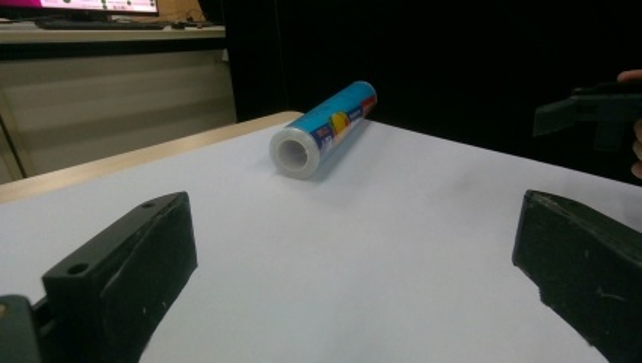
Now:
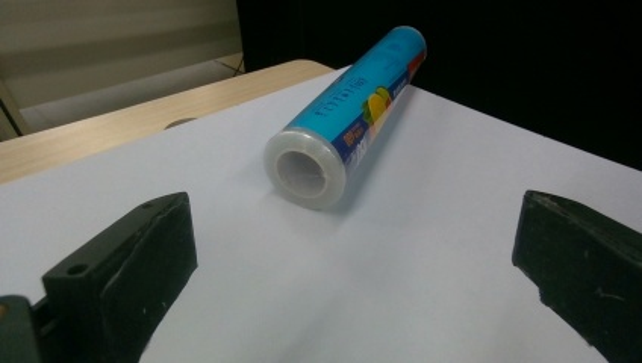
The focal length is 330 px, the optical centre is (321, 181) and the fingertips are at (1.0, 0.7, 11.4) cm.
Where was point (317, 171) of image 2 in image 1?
[302, 151]
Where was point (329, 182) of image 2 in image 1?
[309, 156]
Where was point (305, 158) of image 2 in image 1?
[295, 143]
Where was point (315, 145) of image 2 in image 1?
[302, 135]
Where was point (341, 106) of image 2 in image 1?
[315, 117]
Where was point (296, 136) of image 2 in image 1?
[290, 131]
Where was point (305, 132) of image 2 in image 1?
[294, 127]
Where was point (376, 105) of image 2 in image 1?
[338, 120]
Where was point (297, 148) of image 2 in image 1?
[291, 138]
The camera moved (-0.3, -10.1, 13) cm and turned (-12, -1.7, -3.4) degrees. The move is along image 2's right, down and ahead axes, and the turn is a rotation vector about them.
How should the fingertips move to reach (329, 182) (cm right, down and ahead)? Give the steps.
Same point in image 1: (309, 156)
Lens distortion: small
Corrected for the turn = (309, 156) rotated by (12, 1.7, 3.4) degrees = (322, 84)
Parallax in y = 84 - 182 = -98 px
Pixels from centre = 84 - 181 = -97 px
Depth = (focal length × move down - pixels from centre × move ahead) / parallax = (330 × (-10.1) - (-97) × 13) / (-98) = (-3333 - (-1261)) / (-98) = -2072 / (-98) = 21.1 cm
Right of the camera = (x - centre x) × depth / focal length = (329 - 321) × 21.1 / 330 = 0.5 cm
Down from the camera = (y - centre y) × depth / focal length = (182 - 181) × 21.1 / 330 = 0.1 cm
From the fingertips = (right, down, depth) - fingertips = (0.5, 0.1, 21.1) - (1.0, 0.7, 11.4) = (-0.5, -0.6, 9.7) cm
If I closed now, would that point be between the fingertips? no
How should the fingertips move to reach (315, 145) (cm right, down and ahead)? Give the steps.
Same point in image 1: (302, 135)
Lens distortion: small
Corrected for the turn = (302, 135) rotated by (12, 1.7, 3.4) degrees = (316, 61)
Parallax in y = 61 - 145 = -84 px
Pixels from centre = 61 - 181 = -120 px
Depth = (focal length × move down - pixels from centre × move ahead) / parallax = (330 × (-10.1) - (-120) × 13) / (-84) = (-3333 - (-1560)) / (-84) = -1773 / (-84) = 21.1 cm
Right of the camera = (x - centre x) × depth / focal length = (315 - 321) × 21.1 / 330 = -0.4 cm
Down from the camera = (y - centre y) × depth / focal length = (145 - 181) × 21.1 / 330 = -2.3 cm
From the fingertips = (right, down, depth) - fingertips = (-0.4, -2.3, 21.1) - (1.0, 0.7, 11.4) = (-1.4, -3.0, 9.7) cm
If I closed now, would that point be between the fingertips? no
